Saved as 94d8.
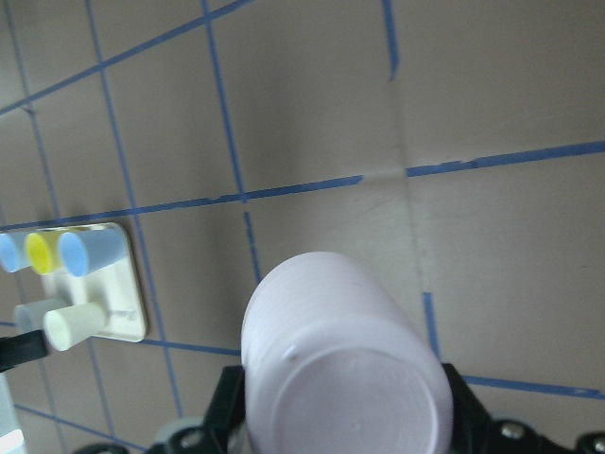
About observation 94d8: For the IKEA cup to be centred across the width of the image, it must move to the right.
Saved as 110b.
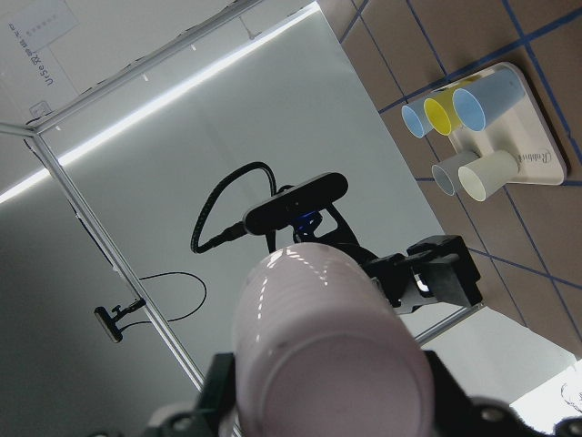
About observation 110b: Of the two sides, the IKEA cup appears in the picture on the right.
